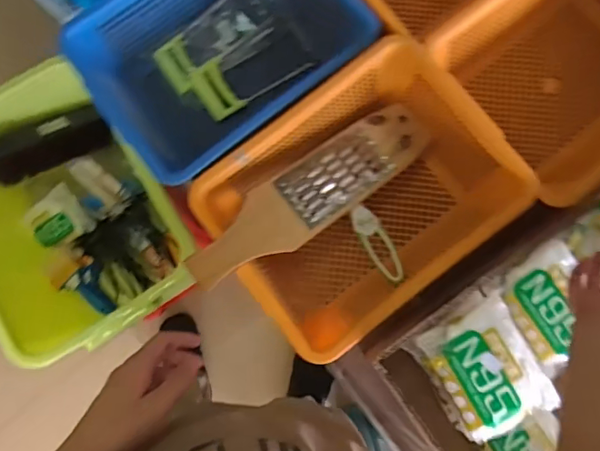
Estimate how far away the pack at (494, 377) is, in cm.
59.7
